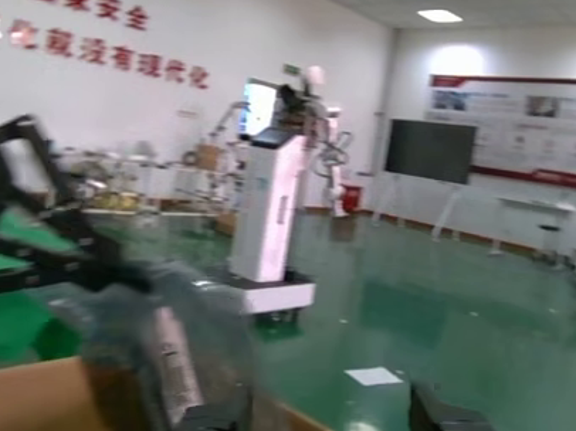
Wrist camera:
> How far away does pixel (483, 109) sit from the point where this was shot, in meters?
About 7.373 m
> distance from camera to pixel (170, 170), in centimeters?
About 682.6 cm
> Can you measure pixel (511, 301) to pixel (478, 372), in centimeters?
About 186.2 cm
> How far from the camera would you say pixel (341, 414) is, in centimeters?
About 246.4 cm
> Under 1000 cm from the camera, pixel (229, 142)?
Yes
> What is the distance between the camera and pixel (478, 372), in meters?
About 3.170 m
